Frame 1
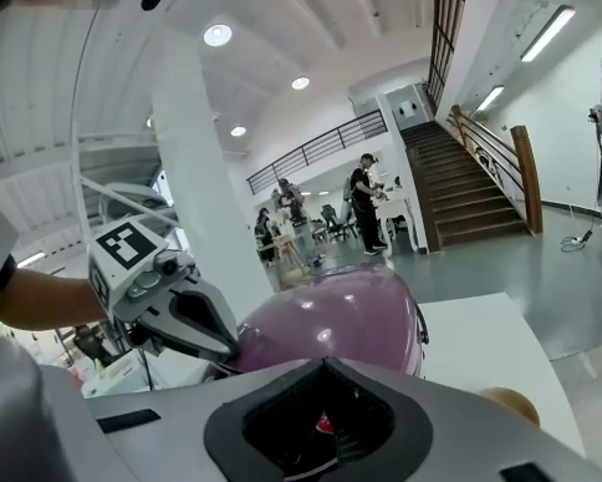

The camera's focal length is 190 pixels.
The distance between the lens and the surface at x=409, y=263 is 2.03 meters.
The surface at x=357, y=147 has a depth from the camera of 5.81 meters.
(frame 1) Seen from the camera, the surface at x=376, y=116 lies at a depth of 5.62 meters.
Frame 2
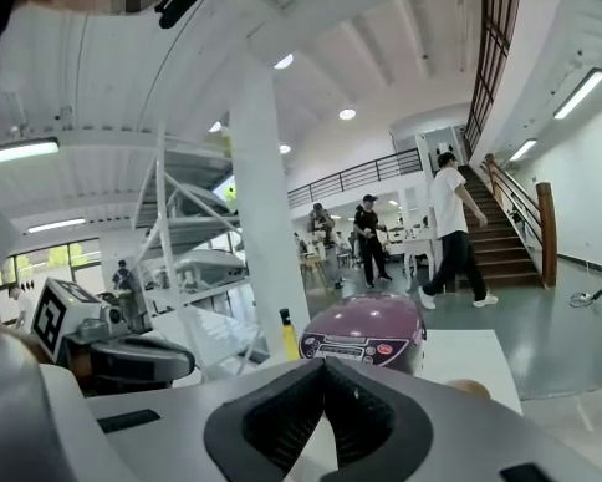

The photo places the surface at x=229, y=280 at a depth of 1.17 meters.
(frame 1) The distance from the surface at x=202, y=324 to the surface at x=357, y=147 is 6.75 meters.
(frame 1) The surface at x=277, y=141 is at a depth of 7.12 meters.
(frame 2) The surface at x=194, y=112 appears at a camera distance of 1.72 meters.
